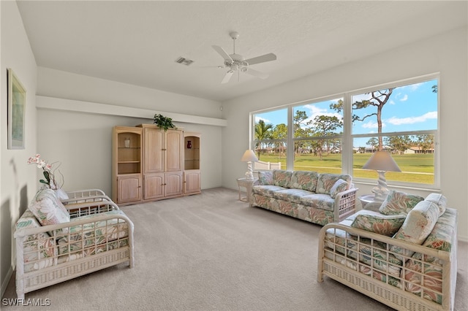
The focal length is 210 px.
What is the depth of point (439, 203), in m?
2.014
